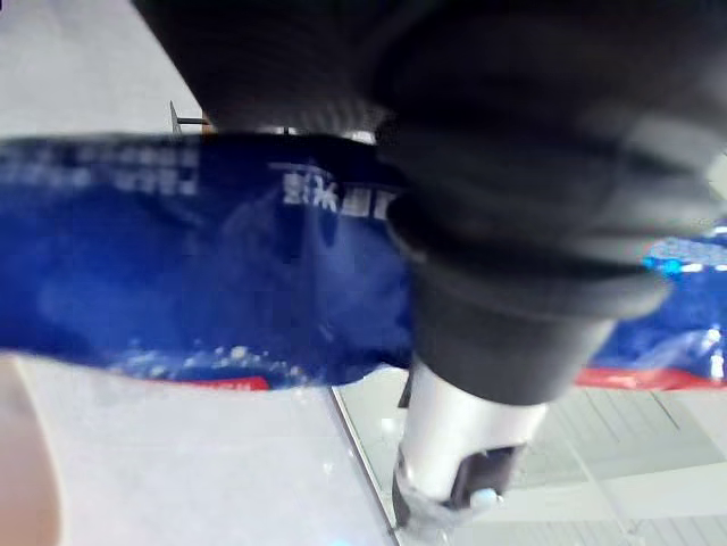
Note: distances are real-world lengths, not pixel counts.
Point [431, 286] and point [60, 190] sit about 8.8 centimetres from each other.
Point [656, 224] appears at a camera distance of 6.1 centimetres.
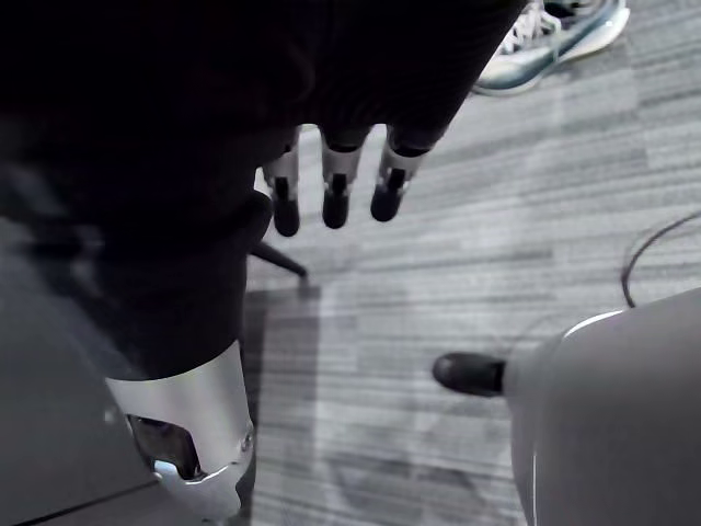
Point [279, 341] and point [331, 387] sit about 15.4 centimetres from each other.
Point [279, 341] appears at a camera distance of 71.8 centimetres.
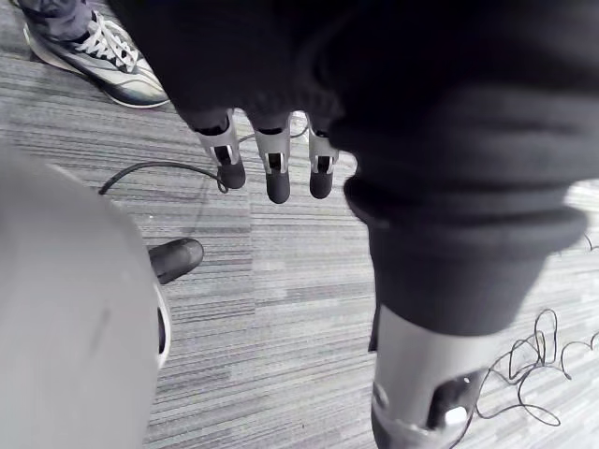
Point [92, 377] and point [238, 93] sit about 15.9 centimetres from each other.
Point [551, 338] appears at a camera distance of 105.8 centimetres.
